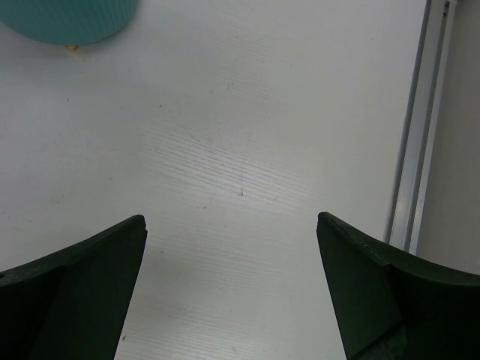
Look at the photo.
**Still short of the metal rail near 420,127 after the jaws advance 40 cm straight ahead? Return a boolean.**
false

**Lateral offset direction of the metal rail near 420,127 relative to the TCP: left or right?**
right

